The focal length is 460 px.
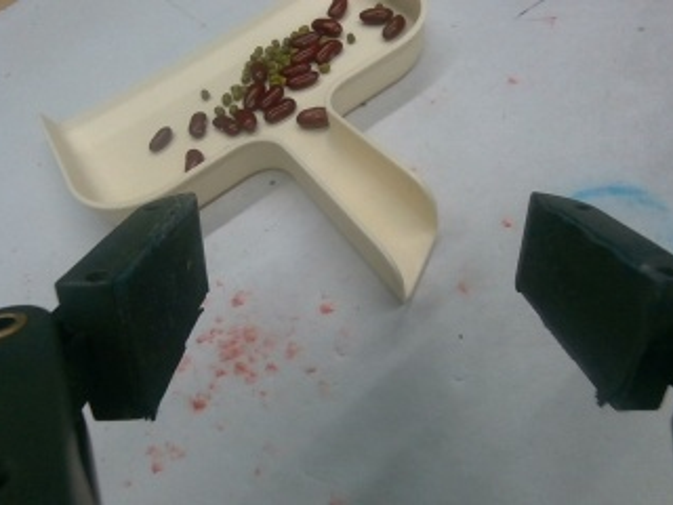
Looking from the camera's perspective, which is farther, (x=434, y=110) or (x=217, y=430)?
(x=434, y=110)

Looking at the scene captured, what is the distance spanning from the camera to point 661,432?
119 millimetres

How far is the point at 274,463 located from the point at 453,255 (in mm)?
88

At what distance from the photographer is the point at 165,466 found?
0.462ft

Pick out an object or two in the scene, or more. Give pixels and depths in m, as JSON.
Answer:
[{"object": "dustpan", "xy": [356, 169], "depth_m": 0.183}]

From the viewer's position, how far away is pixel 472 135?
0.596 ft

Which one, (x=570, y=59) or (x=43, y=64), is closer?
(x=570, y=59)

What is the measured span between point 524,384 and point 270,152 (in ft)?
0.409

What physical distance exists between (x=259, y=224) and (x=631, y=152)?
141 millimetres

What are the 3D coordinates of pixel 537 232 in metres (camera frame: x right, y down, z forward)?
(0.045, -0.005, 0.102)

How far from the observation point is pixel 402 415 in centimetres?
13.4

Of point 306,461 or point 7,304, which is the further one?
point 7,304

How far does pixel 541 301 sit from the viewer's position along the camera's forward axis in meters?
0.102

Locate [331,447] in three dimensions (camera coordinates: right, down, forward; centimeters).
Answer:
(-0.2, 5.7, 13.3)

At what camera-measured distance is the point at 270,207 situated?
183 millimetres

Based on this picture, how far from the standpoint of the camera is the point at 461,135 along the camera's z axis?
0.600 feet

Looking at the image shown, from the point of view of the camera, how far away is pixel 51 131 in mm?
217

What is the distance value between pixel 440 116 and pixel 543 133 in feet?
0.134
